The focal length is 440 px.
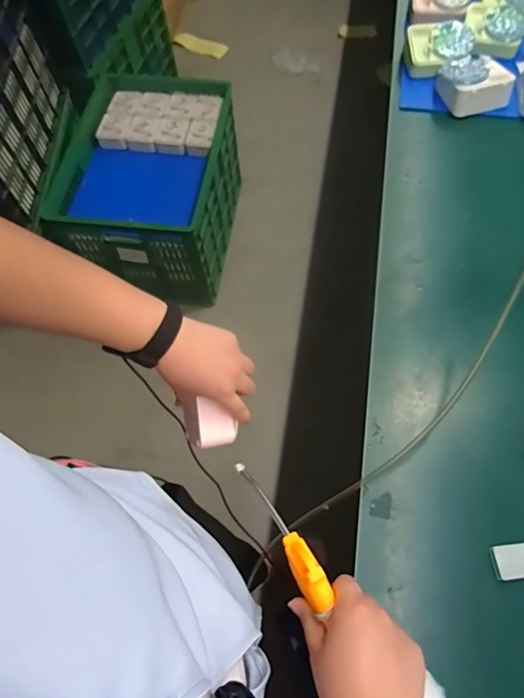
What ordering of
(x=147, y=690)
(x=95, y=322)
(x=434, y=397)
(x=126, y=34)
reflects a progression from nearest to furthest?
(x=147, y=690) → (x=95, y=322) → (x=434, y=397) → (x=126, y=34)

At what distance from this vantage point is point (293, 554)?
1.225 ft

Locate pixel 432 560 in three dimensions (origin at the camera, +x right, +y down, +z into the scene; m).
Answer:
(0.226, 0.281, 0.558)

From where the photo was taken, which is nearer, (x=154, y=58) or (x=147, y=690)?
(x=147, y=690)

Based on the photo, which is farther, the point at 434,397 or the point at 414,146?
the point at 414,146

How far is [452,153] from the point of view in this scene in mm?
873

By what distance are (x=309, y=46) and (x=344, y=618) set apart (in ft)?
7.76

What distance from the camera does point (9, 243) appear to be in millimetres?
398

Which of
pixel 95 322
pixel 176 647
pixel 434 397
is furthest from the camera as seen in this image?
pixel 434 397

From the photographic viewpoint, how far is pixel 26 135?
1.30 m

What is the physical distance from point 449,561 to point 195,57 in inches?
92.18

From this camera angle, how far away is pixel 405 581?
552 mm

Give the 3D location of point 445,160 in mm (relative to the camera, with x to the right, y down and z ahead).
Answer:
(357, -362, 869)

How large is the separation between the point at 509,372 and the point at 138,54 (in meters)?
1.78

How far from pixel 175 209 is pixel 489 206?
962 millimetres

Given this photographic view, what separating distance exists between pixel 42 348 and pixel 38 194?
1.998 feet

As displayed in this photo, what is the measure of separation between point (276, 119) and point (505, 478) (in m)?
1.82

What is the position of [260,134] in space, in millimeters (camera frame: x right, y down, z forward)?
(-1, -912, 1966)

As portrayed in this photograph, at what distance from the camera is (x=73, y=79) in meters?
1.52

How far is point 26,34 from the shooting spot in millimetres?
1317

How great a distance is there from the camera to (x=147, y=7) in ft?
5.61

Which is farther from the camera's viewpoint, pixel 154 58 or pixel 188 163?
pixel 154 58

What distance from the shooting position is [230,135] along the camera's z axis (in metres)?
1.57
